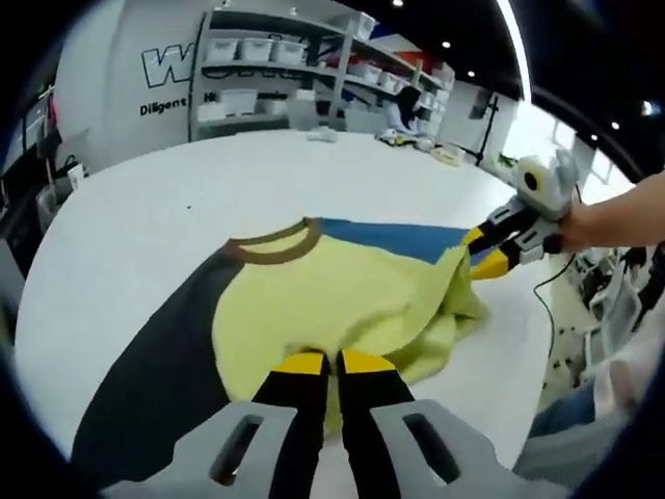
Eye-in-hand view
Ranking the spot at column 184, row 236 and the spot at column 513, row 165 by depth, the farther comes out as the spot at column 513, row 165.
Ranking the spot at column 365, row 159 and the spot at column 338, row 102 by depth, the farther comes out as the spot at column 338, row 102.
Ranking the spot at column 242, row 384 and the spot at column 251, row 321 by depth, the farther comes out as the spot at column 251, row 321.
Measured from the camera, the spot at column 307, row 231 is 32 cm away.
In the real scene, the spot at column 184, row 236 and the spot at column 365, row 159 are separated by 63 cm, point to point.
Between the spot at column 242, row 384 and the spot at column 251, row 321, the distance is 6 cm.
Taking depth into account, the spot at column 307, row 231 and the spot at column 513, row 165 are 392 cm apart.
